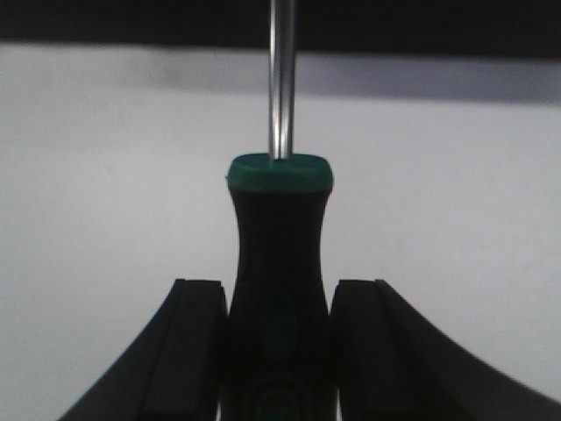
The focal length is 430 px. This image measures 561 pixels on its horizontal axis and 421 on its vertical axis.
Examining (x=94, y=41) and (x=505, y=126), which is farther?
(x=94, y=41)

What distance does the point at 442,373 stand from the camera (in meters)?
0.071

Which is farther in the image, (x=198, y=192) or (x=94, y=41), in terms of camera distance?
(x=94, y=41)

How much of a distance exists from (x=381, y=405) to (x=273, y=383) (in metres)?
0.030

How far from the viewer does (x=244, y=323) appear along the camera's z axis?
97 millimetres

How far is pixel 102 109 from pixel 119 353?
1.027 feet

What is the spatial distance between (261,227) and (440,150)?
41.5cm

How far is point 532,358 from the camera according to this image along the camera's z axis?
0.354 m

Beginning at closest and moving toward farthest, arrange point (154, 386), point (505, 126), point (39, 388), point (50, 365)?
1. point (154, 386)
2. point (39, 388)
3. point (50, 365)
4. point (505, 126)

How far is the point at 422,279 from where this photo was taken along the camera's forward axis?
0.405 metres

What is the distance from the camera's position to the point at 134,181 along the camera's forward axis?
50.2cm

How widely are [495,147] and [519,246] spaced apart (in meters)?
0.112

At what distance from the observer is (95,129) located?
0.549 meters

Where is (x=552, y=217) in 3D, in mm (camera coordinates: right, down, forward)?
(261, 20, 419)

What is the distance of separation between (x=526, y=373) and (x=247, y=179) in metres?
0.328

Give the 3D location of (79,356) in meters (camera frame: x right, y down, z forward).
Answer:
(-0.186, 0.150, 0.408)

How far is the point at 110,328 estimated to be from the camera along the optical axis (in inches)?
16.47

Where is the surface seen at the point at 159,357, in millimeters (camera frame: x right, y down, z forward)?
(-22, 29, 79)

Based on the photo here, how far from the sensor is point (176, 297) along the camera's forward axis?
0.096m

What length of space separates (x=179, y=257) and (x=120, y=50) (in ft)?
1.066

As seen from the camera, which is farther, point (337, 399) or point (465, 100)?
point (465, 100)

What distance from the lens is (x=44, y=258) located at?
1.529ft

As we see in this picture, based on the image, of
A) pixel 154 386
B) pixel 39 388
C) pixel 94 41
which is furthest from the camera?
pixel 94 41
